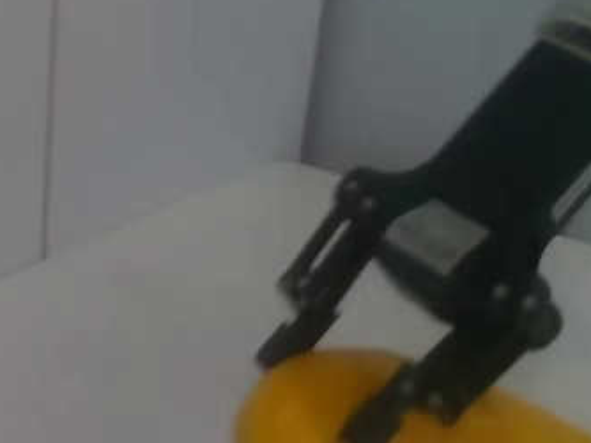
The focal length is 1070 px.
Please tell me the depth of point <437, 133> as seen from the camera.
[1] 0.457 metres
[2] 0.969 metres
[2]
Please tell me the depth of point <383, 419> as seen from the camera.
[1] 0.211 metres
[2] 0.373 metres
[2]
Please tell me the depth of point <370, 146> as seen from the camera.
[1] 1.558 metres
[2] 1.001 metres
[2]
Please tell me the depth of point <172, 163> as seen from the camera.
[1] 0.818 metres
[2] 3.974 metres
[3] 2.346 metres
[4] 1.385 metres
[1]
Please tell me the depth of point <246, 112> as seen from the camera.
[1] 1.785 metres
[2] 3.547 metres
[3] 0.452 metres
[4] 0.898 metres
[4]
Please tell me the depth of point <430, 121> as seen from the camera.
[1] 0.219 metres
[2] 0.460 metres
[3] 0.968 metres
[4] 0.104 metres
[3]
